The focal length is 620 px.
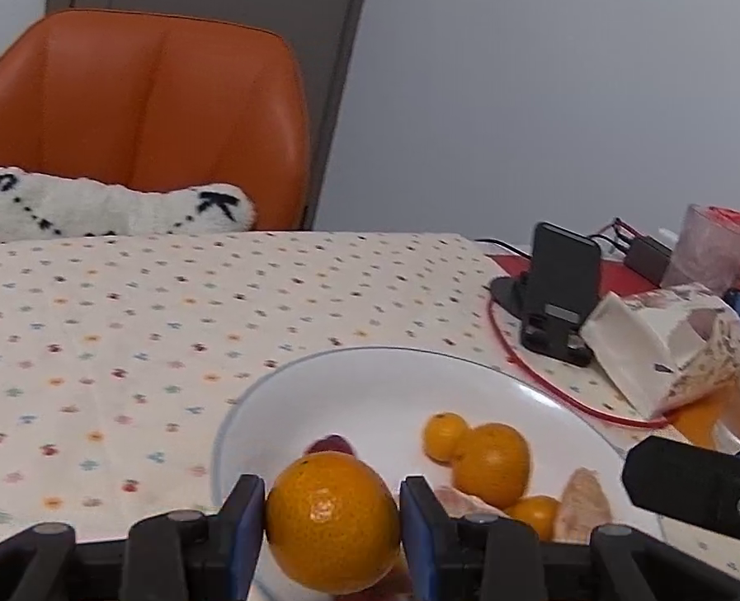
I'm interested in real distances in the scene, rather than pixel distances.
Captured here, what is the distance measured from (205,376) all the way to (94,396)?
66 mm

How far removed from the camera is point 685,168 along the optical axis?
905 millimetres

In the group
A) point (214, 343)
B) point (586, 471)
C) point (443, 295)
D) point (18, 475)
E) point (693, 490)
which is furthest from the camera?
point (443, 295)

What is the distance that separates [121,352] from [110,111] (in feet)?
1.73

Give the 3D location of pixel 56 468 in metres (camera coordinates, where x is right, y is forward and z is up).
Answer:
(-0.145, 0.251, -0.077)

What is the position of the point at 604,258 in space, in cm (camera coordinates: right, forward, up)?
(30.2, 75.2, 5.7)

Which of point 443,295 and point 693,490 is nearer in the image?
point 693,490

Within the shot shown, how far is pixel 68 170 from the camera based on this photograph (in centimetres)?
73.9

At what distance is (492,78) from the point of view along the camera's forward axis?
4.196 ft

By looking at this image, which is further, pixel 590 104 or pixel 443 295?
pixel 590 104

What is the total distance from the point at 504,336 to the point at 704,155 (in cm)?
64.6

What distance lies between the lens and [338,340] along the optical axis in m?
0.41

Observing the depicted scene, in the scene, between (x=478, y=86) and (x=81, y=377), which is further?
(x=478, y=86)

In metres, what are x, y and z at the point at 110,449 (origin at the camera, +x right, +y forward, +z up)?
(-0.126, 0.273, -0.071)

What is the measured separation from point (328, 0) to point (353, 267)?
142.9cm

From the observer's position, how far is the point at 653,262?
0.71 metres

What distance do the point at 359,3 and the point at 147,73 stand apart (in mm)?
1152

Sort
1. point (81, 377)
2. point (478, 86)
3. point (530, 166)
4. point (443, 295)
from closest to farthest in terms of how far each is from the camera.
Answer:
point (81, 377), point (443, 295), point (530, 166), point (478, 86)

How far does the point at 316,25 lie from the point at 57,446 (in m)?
1.67

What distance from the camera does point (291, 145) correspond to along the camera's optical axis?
2.319 ft

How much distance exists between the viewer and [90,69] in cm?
71.5

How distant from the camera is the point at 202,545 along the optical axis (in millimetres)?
103

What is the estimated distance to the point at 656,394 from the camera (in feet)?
1.32
